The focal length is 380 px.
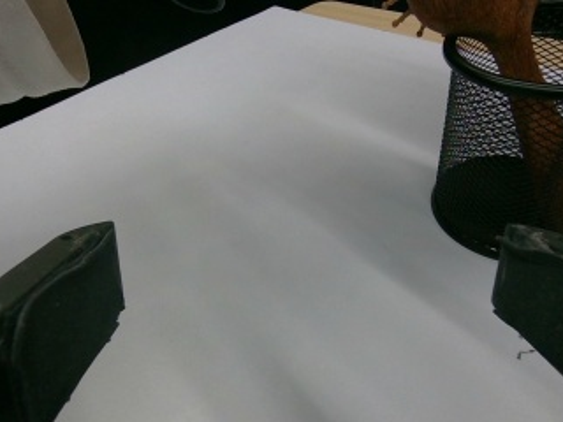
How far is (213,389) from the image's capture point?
0.18 m

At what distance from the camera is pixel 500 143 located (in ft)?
0.53

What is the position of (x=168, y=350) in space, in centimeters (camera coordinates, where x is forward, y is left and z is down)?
(19.3, 5.8, 7.1)

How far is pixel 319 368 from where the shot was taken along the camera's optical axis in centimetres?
17.5

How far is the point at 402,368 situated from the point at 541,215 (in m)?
0.10

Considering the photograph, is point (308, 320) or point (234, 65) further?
point (234, 65)

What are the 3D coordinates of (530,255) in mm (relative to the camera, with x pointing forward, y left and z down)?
(74, -47, 9)

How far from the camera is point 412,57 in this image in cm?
37.3

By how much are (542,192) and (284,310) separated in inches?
5.21

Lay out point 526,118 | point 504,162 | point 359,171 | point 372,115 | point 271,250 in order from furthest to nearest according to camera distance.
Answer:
point 372,115 → point 359,171 → point 271,250 → point 504,162 → point 526,118

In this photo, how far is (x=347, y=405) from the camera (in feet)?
0.53

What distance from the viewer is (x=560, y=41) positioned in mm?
185

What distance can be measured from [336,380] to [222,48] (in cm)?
41.9

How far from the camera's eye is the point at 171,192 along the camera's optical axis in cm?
28.5

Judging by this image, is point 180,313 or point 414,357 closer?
point 414,357

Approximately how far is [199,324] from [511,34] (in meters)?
0.20

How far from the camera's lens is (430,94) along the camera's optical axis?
12.65 inches

